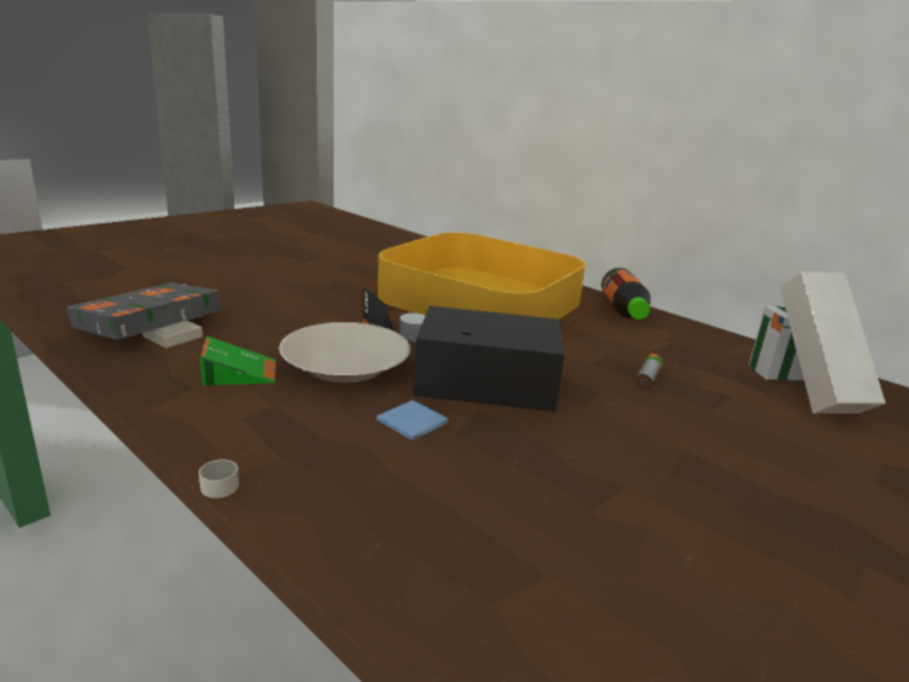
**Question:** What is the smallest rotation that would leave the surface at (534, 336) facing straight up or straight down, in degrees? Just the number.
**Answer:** 0

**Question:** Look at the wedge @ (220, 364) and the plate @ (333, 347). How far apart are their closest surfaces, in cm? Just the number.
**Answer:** 2.3

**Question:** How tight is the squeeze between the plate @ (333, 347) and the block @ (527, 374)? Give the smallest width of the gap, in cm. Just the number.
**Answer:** 1.5

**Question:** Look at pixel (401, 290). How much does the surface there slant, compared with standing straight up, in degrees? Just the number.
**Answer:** 0

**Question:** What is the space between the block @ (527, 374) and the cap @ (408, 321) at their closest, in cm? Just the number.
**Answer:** 5.0

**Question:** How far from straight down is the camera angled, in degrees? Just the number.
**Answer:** 67

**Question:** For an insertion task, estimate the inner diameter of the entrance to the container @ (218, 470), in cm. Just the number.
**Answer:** 2.8

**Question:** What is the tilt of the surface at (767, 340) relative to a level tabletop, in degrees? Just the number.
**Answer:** 90

